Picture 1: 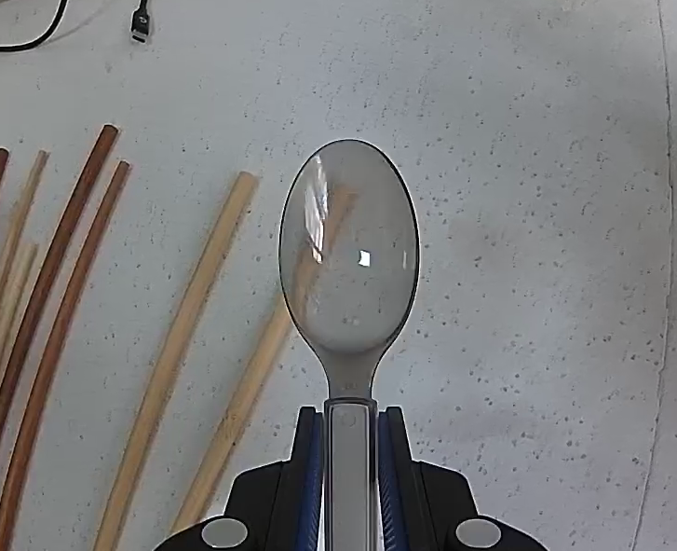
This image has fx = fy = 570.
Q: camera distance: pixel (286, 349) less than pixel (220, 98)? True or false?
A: true
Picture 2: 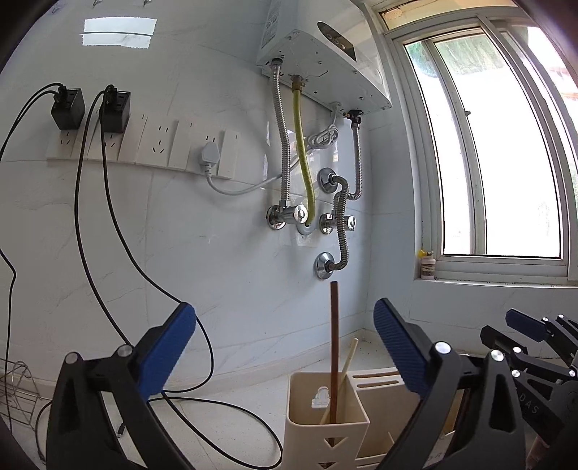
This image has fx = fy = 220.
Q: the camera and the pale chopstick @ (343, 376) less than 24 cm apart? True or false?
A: true
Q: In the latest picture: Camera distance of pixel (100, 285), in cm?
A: 24.0 cm or so.
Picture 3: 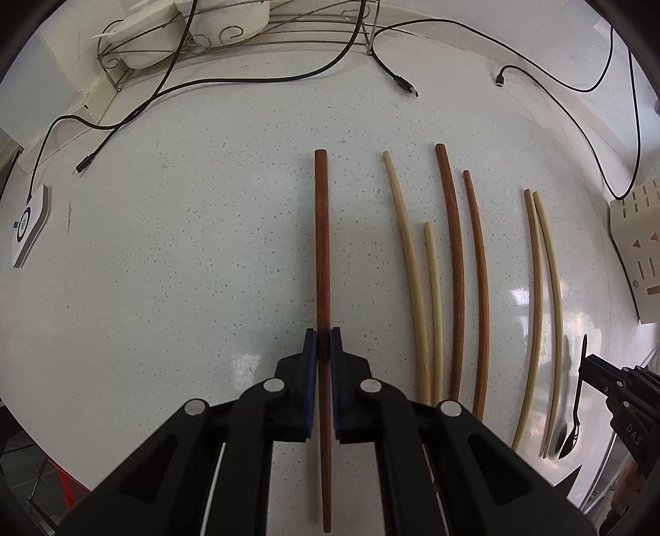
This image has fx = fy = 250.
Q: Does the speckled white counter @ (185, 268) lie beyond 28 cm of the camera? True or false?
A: false
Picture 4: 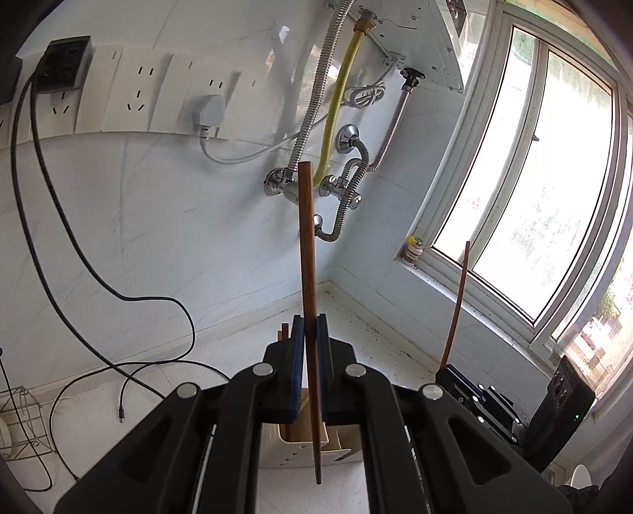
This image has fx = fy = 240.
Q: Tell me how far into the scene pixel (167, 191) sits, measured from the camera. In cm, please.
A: Approximately 24.6 cm.
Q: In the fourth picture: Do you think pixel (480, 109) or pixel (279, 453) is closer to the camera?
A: Pixel (279, 453), it seems.
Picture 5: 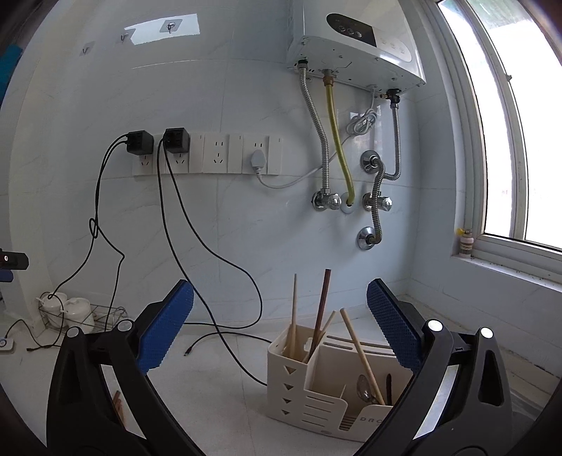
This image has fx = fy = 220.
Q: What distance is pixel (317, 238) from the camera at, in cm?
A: Maybe 52.2 cm.
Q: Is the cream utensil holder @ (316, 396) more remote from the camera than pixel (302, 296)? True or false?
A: false
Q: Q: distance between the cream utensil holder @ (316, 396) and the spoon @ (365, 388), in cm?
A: Around 6.2 cm, point to point.
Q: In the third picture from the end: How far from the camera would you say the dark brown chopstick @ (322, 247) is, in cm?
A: The camera is 14.1 cm from the dark brown chopstick @ (322, 247).
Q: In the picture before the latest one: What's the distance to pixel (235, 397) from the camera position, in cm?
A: About 6.4 cm.
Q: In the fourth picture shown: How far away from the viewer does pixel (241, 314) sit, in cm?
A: Depth: 52.6 cm.
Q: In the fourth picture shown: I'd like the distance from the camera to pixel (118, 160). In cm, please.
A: I'd say 17.6 cm.
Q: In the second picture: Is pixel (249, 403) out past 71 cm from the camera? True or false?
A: false
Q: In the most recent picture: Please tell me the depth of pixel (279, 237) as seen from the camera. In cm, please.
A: Estimated at 50.0 cm.
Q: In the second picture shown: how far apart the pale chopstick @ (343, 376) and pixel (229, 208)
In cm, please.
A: 31.0 cm
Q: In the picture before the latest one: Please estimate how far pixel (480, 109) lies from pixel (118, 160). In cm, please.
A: 79.8 cm or so.
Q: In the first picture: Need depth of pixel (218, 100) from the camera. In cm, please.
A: It's roughly 25.4 cm from the lens.
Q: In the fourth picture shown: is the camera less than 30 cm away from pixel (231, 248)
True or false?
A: false
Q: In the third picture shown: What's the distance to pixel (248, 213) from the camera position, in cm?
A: I'd estimate 14.6 cm.
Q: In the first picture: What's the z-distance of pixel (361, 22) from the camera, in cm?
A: Estimated at 25.1 cm.
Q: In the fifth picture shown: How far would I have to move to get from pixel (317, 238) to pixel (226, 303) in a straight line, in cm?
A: 27.5 cm
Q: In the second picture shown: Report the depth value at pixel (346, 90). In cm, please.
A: I'd say 42.8 cm.
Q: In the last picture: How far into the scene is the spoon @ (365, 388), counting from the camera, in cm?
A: Close to 18.9 cm.
